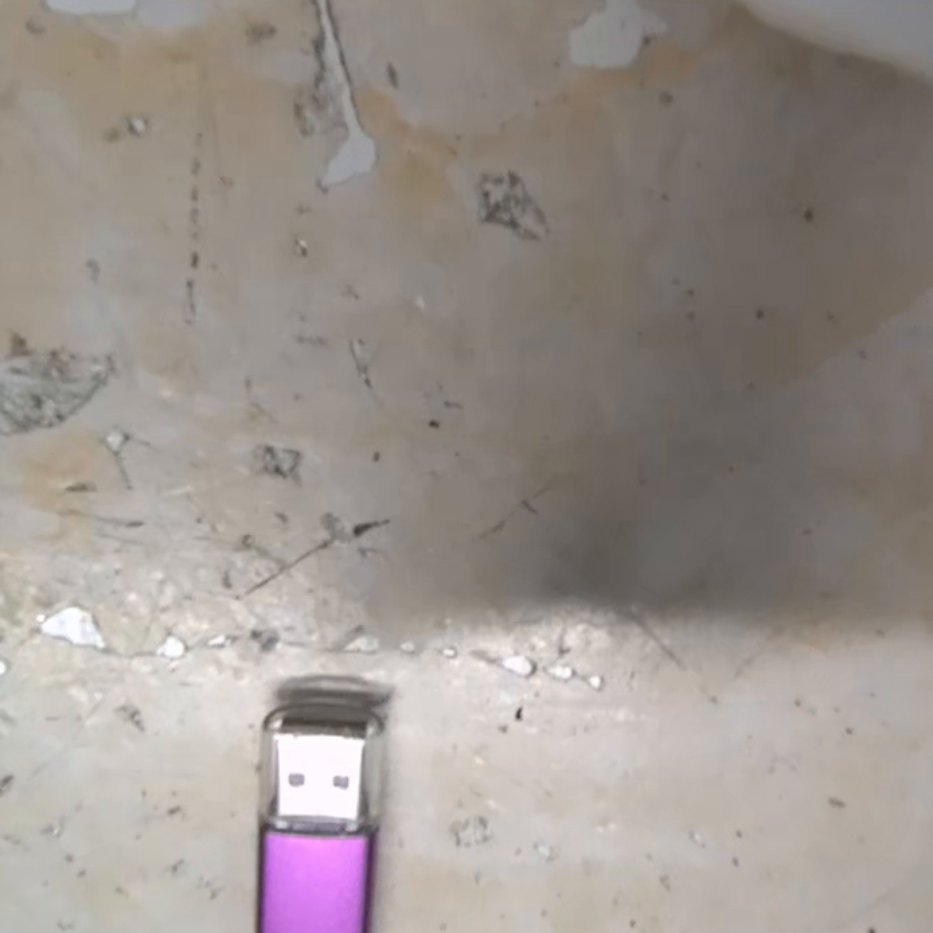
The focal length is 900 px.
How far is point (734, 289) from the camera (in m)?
0.118
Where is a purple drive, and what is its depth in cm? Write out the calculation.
Location: (324, 736)
Edge pixels: (259, 851), (371, 855)
Size in the image = √((371 - 259)² + (855 - 851)²) = 112 px
Physical size ≈ 1.6 cm
Depth = focal length × physical size / size in the image = 900 × 1.6 / 112 = 12.9 cm
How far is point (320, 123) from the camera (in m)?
0.108
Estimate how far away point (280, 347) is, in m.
0.116
